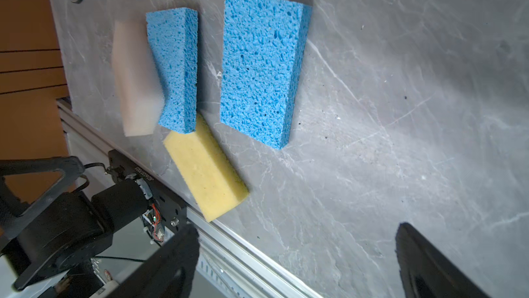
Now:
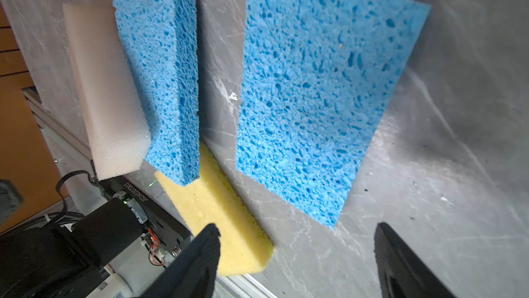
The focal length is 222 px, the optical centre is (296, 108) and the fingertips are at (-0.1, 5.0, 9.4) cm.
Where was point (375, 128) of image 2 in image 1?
[292, 72]
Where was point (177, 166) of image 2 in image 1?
[181, 120]
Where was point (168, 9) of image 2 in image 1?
[181, 18]
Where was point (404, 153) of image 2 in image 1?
[315, 92]
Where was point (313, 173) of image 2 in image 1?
[264, 110]
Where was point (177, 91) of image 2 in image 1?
[184, 67]
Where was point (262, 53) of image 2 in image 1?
[233, 38]
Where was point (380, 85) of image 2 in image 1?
[289, 46]
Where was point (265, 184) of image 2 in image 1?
[238, 128]
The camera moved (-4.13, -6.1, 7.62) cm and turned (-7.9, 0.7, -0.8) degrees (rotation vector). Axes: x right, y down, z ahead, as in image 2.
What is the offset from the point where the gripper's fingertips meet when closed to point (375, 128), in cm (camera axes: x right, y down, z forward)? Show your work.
Same point in image 1: (292, 72)
Lens distortion: small, but non-square pixels can throw off triangulation
Depth ≈ 9.9 cm
Right of the camera = (x - centre x) × depth / focal length = (375 - 296) × 9.9 / 222 = 3.5 cm
Down from the camera = (y - centre y) × depth / focal length = (128 - 108) × 9.9 / 222 = 0.9 cm
Offset = (right, down, depth) - fingertips = (3.5, 0.9, 9.9) - (-0.1, 5.0, 9.4) = (3.6, -4.1, 0.5) cm
Between the fingers? no
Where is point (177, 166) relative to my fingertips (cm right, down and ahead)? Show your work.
Same point in image 1: (181, 120)
Lens distortion: small
Without the rotation = (181, 120) rotated by (7.9, -0.7, 0.8) degrees = (177, 88)
Shift in y = 88 - 166 = -78 px
Pixels from centre = 88 - 108 = -20 px
Depth = (focal length × move down - pixels from centre × move ahead) / shift = (222 × (-6.1) - (-20) × 7.62) / (-78) = (-1354.2 - (-152.4)) / (-78) = -1201.8 / (-78) = 15.4 cm
Right of the camera ≈ -8.3 cm
Down from the camera ≈ 3.8 cm
Offset = (right, down, depth) - fingertips = (-8.3, 3.8, 15.4) - (-0.1, 5.0, 9.4) = (-8.2, -1.2, 6.0) cm
Between the fingers? no
